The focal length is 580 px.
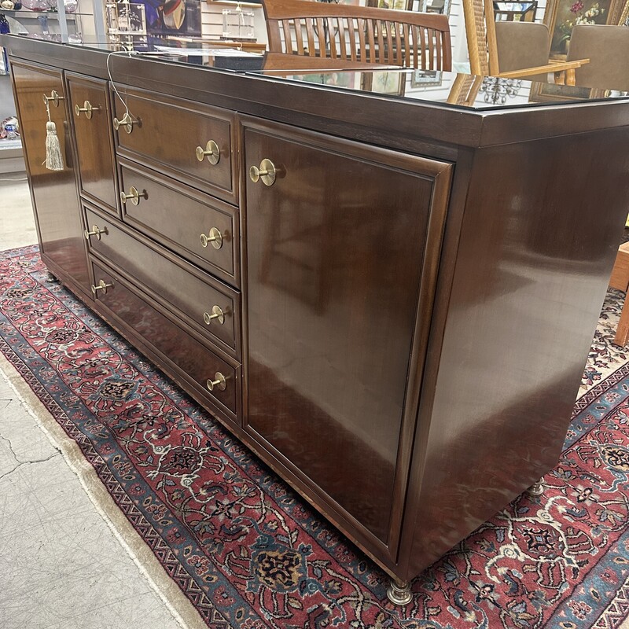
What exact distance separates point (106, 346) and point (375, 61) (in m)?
1.29

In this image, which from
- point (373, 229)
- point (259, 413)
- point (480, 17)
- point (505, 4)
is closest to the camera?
point (373, 229)

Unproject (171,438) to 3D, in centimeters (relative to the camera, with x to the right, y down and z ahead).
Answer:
(-39, 33, 155)

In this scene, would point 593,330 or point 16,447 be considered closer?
point 593,330

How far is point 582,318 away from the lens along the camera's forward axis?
1173 mm

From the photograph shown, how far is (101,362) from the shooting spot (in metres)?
1.90

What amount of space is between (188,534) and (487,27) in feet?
8.70

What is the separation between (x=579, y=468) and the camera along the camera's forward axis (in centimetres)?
151

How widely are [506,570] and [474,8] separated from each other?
2.43m

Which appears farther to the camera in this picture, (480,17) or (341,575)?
(480,17)

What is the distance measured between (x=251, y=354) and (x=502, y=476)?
600mm

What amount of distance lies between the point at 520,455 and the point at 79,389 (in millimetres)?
1269

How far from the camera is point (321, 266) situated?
104 centimetres

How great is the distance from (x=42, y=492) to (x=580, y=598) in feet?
3.92

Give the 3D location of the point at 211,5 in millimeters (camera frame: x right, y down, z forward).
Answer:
(-755, -2253, 4199)

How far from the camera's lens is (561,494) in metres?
1.42

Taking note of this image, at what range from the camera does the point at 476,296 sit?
885 mm

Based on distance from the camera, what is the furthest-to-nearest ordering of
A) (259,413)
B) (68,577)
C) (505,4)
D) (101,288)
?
(505,4), (101,288), (259,413), (68,577)

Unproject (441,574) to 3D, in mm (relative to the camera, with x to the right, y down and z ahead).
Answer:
(260, 532, 1177)

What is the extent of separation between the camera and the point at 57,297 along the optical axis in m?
2.35

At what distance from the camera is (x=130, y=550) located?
3.93 ft

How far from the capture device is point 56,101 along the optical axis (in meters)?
1.87
